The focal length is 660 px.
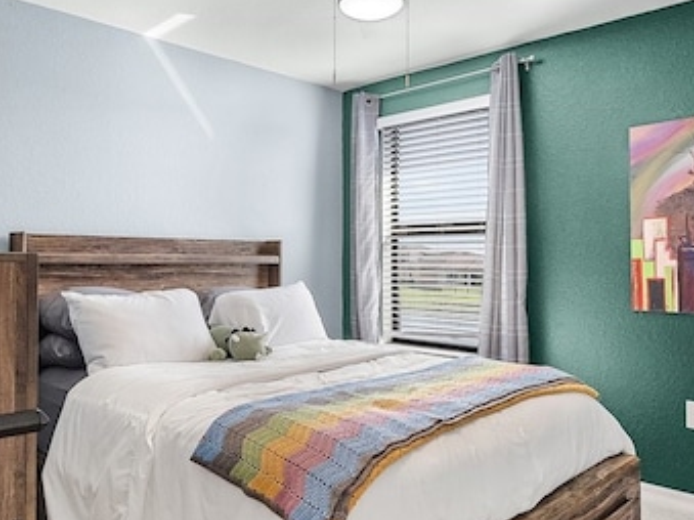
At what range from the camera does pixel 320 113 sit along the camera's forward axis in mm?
4934

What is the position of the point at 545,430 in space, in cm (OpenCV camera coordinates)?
(67, 58, 230)

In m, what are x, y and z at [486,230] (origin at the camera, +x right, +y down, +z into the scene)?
(0.86, -0.19, 4.17)

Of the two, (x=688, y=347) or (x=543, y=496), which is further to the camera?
(x=688, y=347)

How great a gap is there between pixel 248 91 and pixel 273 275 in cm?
125

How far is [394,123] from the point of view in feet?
15.6

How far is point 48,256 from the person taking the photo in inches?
130

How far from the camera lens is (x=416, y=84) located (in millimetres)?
4618

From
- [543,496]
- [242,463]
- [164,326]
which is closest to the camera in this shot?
[242,463]

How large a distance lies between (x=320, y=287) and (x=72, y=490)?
9.00 ft

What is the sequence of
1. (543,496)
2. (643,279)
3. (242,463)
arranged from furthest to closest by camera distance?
(643,279), (543,496), (242,463)

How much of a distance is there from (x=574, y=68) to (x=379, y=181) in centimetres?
157

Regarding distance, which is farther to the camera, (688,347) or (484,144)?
(484,144)

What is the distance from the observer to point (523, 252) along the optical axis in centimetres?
395

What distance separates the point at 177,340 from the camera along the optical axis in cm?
301

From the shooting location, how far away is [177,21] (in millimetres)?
3585

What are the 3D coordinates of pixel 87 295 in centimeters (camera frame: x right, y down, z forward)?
(-123, 17, 307)

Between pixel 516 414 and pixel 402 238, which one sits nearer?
pixel 516 414

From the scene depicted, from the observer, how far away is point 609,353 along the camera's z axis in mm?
3743

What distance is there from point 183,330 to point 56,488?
871 millimetres

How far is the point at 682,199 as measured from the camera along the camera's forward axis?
3.45m

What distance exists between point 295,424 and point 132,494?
25.2 inches

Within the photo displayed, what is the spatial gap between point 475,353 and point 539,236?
87cm
